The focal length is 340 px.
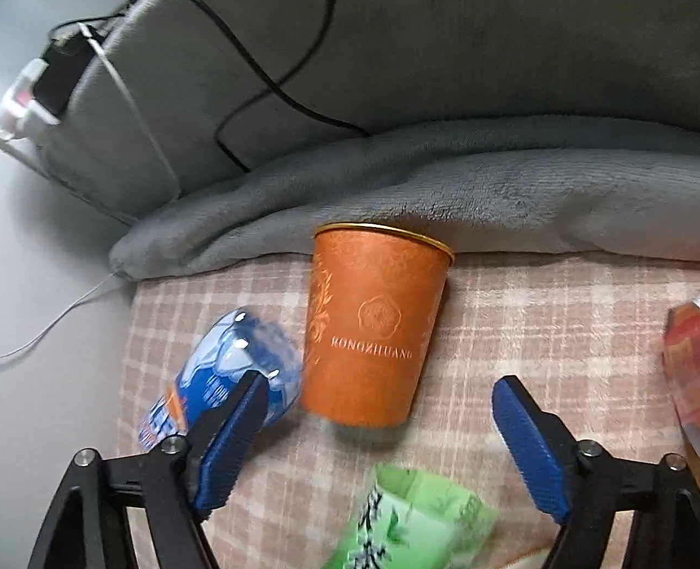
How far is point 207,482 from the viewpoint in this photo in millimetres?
63

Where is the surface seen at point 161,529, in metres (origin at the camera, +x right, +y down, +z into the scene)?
(-0.038, 0.047, 0.045)

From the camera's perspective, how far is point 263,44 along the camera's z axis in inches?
5.01

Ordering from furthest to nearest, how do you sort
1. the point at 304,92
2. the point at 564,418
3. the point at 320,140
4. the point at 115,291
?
the point at 115,291 → the point at 320,140 → the point at 304,92 → the point at 564,418

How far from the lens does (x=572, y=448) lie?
0.065 metres

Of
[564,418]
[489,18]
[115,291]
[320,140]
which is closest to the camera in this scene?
[489,18]

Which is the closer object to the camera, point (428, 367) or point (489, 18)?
point (489, 18)

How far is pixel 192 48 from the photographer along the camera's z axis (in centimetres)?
12.9

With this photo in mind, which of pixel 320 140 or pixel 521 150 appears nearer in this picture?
pixel 521 150

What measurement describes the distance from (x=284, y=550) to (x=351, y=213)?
22.4 cm

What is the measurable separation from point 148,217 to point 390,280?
29.8cm

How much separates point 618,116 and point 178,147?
0.285m

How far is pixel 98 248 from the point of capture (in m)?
0.367

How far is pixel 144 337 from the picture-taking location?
324mm

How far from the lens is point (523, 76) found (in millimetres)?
118

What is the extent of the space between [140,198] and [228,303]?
17.2 cm

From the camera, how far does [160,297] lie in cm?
32.9

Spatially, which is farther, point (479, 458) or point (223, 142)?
point (223, 142)

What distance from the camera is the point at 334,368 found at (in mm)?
140

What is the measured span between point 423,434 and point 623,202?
0.156 meters

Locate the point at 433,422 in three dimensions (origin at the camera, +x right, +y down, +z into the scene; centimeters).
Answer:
(4.3, 7.3, 16.5)

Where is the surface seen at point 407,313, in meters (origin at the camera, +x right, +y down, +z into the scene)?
(0.024, 0.012, 0.138)

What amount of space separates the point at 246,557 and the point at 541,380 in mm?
237
